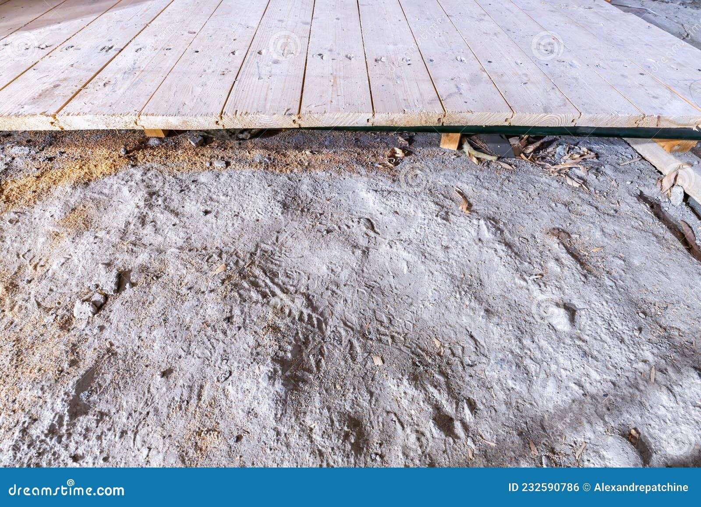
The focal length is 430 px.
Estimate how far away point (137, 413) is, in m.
0.552
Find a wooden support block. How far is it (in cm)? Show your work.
Location: (676, 144)
Opposite edges: (653, 140), (695, 146)
Span in pixels = √((695 − 653)² + (146 − 140)²) = 42 px
Real span ≈ 8.5 cm
Distance = focal length × real span ÷ span in pixels = 430 × 8.5 ÷ 42 = 87.0 cm
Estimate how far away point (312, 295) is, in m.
0.661
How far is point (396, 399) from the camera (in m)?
0.573
